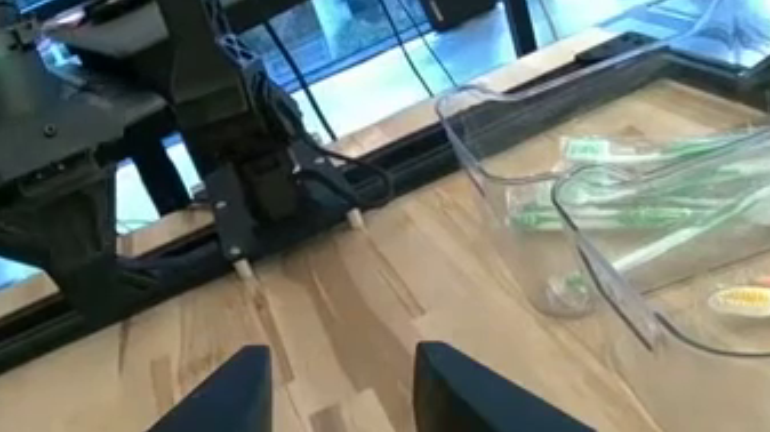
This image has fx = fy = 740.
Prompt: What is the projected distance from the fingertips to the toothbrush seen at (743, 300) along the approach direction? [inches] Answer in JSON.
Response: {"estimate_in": 10.4}

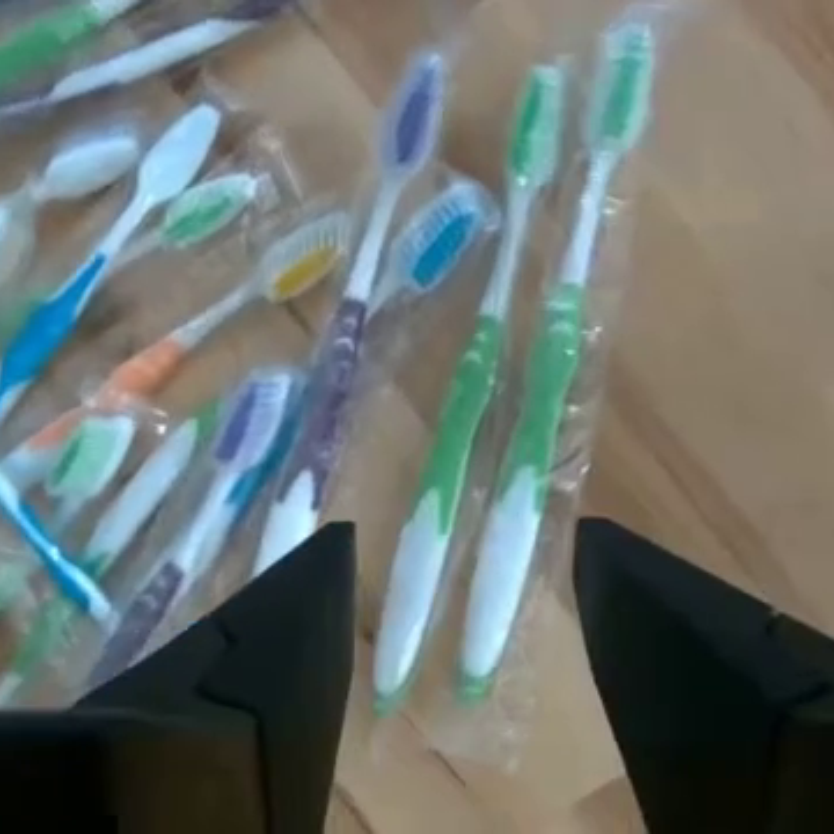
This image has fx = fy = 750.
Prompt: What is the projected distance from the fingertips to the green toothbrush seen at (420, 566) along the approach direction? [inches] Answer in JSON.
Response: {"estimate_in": 3.1}

